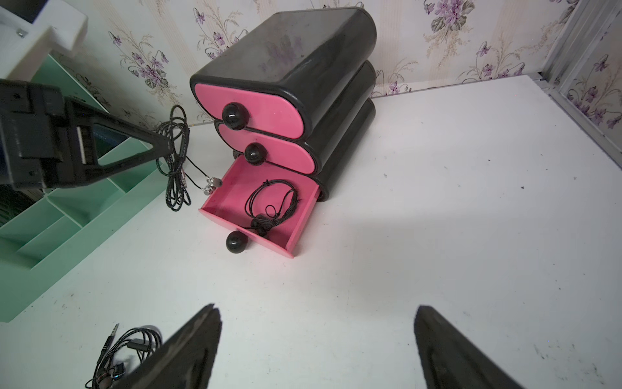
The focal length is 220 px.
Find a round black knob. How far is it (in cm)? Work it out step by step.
Pixel: (236, 115)
Edge pixels: (225, 124), (245, 108)
Size in pixels = √((245 − 225)² + (124 − 108)²) = 26 px
Physical size ≈ 2.9 cm
Distance from the camera = focal length × physical size ÷ size in pixels = 220 × 2.9 ÷ 26 = 24.5 cm
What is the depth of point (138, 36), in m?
0.470
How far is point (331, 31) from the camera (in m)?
0.274
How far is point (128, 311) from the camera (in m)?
0.315
